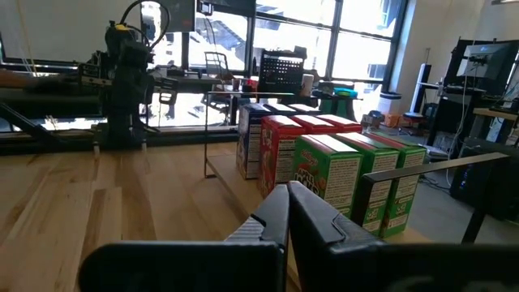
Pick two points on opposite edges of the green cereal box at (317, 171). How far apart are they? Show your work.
True span ≈ 7.7 cm
Edges: (293, 166), (357, 180)
Span in pixels = sqrt((357 - 293)^2 + (180 - 166)^2) = 66 px
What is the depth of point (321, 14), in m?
4.132
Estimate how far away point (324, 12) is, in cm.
413.8
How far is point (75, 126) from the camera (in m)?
0.762
